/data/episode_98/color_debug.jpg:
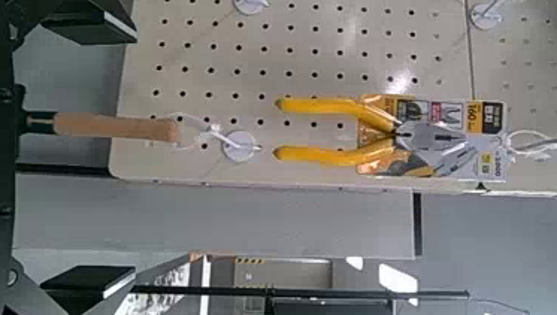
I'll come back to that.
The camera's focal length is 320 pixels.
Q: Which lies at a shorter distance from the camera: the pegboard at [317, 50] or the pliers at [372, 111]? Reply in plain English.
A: The pliers is closest.
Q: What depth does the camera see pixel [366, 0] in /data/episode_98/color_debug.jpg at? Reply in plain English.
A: Approximately 15.0 inches.
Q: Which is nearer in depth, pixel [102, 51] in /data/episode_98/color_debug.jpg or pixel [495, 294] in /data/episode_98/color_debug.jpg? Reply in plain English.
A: Pixel [102, 51] in /data/episode_98/color_debug.jpg is nearer the lens.
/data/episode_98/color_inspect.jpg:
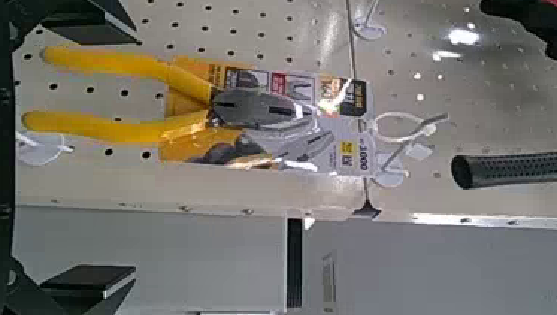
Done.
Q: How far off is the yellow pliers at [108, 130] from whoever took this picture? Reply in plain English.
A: Roughly 7.1 inches.
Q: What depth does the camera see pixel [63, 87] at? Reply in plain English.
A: I'd say 11.1 inches.
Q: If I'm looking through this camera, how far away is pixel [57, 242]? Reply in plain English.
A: It's roughly 9.9 inches from the lens.
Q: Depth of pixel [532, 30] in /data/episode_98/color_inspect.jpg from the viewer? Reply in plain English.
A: Looks like 11.9 inches.
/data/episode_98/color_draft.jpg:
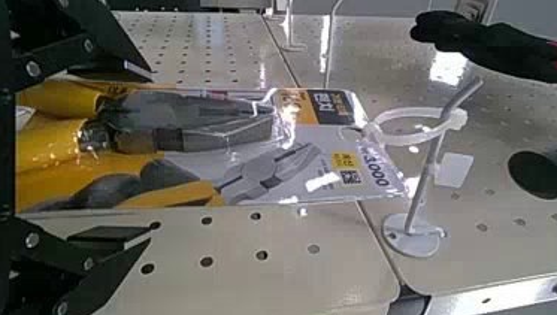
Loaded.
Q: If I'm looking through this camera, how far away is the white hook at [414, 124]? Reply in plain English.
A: It's about 11.8 inches away.
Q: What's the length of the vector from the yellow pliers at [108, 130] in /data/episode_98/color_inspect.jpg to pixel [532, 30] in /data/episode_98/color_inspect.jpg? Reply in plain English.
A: About 14.9 inches.
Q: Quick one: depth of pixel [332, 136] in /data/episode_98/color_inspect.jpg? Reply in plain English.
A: I'd estimate 8.1 inches.
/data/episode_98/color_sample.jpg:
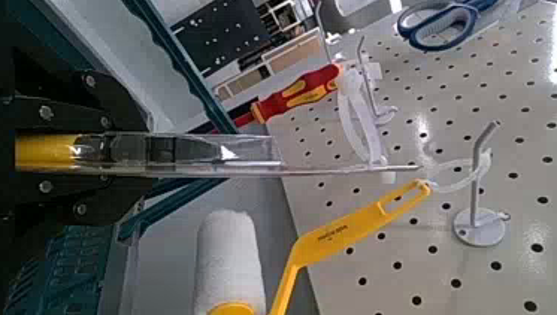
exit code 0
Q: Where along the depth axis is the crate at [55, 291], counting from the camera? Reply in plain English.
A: It's 10.0 inches away.
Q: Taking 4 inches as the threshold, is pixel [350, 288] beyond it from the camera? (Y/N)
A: Y
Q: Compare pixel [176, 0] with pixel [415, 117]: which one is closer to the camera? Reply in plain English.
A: pixel [415, 117]
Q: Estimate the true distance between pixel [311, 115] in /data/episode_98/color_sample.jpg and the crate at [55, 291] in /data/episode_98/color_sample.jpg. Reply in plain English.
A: Just about 12.9 inches.
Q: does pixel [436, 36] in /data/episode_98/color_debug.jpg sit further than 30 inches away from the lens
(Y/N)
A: N
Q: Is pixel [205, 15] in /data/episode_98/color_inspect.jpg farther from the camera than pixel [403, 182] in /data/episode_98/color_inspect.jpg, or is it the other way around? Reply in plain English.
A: Pixel [205, 15] in /data/episode_98/color_inspect.jpg, it's more distant.
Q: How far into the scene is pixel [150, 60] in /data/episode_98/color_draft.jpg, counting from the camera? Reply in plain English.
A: The depth is 15.5 inches.
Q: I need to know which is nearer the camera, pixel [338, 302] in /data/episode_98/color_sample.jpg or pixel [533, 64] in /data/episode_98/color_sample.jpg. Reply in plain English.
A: Pixel [338, 302] in /data/episode_98/color_sample.jpg, by the look of it.
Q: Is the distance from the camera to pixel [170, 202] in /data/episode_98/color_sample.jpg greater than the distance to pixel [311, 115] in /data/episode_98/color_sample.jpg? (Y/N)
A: N
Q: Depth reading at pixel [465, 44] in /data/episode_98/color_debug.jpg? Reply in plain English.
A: It's 14.6 inches away.
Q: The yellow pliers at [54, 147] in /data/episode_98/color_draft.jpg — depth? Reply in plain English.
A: It's 4.0 inches away.
